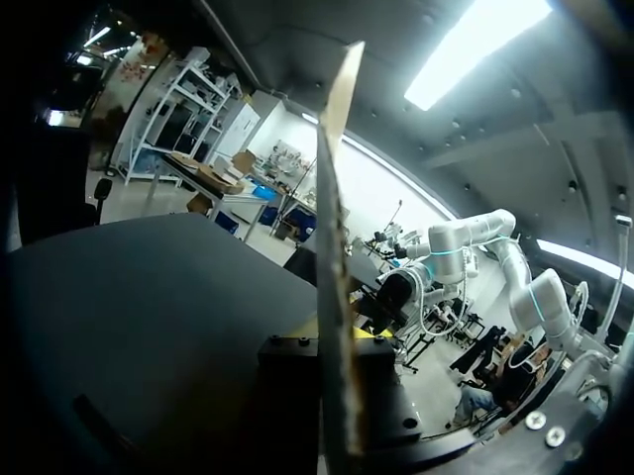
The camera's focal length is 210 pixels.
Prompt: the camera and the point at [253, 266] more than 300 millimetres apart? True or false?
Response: True

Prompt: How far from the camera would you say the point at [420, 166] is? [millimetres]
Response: I'd say 4140 millimetres.

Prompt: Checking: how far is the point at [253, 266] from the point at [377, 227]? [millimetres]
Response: The distance is about 4455 millimetres.

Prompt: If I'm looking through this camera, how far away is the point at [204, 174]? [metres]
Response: I'd say 1.184 metres.

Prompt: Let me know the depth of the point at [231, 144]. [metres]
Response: About 3.304 metres.

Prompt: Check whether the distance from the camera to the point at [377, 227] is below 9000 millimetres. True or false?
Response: True

